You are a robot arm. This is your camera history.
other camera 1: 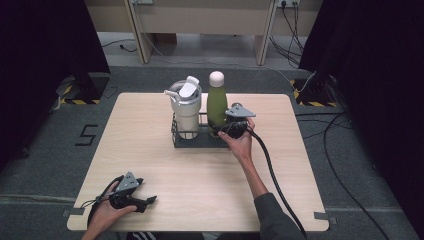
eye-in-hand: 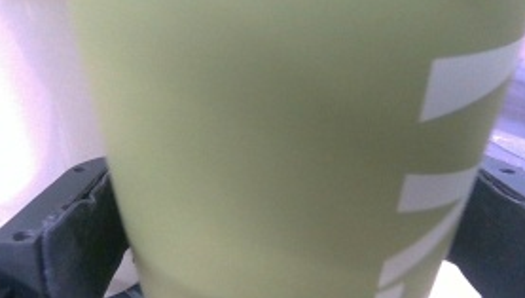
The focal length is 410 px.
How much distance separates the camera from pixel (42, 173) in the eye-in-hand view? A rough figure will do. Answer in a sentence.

It's 10 cm away.

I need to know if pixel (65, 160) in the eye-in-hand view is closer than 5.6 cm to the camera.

no

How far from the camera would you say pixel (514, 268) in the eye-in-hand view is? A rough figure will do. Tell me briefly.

About 8 cm.

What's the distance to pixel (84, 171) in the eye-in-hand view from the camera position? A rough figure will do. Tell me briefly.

9 cm.

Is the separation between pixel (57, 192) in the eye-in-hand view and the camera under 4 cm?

no

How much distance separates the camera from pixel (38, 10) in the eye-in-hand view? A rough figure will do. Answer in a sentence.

Pixel (38, 10) in the eye-in-hand view sits about 11 cm away.

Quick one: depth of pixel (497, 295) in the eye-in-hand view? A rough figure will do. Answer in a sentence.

I'd say 8 cm.

